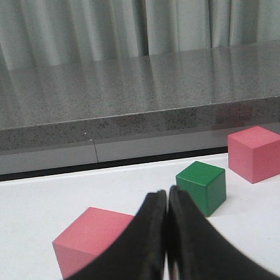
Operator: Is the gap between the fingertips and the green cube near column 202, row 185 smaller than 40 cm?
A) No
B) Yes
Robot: B
